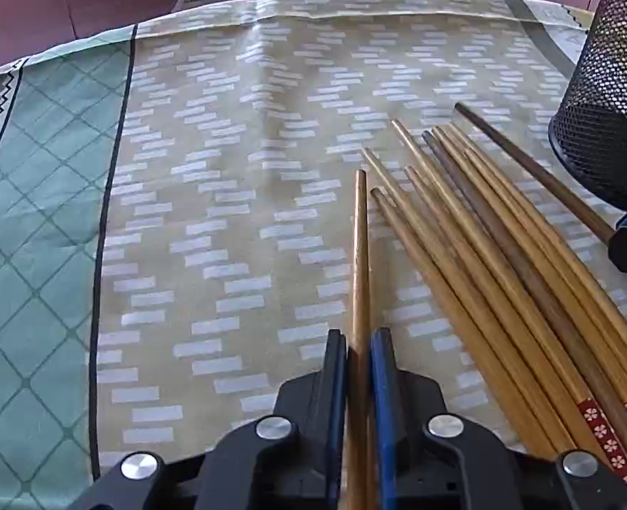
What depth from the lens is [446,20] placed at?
25.8 cm

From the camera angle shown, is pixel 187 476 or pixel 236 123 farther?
pixel 236 123

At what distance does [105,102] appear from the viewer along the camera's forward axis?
21.2cm

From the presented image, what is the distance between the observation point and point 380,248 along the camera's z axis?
158 mm

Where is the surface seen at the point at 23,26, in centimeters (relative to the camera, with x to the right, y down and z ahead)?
(-57.5, -42.3, 62.2)

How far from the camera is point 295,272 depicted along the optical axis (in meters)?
0.152

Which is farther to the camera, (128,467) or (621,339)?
(621,339)

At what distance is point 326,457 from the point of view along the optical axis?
3.03 inches

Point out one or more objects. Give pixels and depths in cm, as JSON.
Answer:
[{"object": "lone light chopstick", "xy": [361, 261], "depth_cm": 14.5}, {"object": "cloth", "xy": [226, 169], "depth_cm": 18.1}]

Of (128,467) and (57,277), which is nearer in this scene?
(128,467)

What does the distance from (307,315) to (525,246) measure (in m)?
0.088

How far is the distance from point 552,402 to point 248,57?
0.220 metres

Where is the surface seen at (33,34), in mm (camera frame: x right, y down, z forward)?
(-579, -427, 666)

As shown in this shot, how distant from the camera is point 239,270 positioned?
0.152 metres

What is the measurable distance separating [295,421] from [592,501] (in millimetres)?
58

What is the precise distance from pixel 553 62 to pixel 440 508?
0.951 ft

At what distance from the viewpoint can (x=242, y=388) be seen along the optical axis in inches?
5.01

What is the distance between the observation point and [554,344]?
12.8 cm
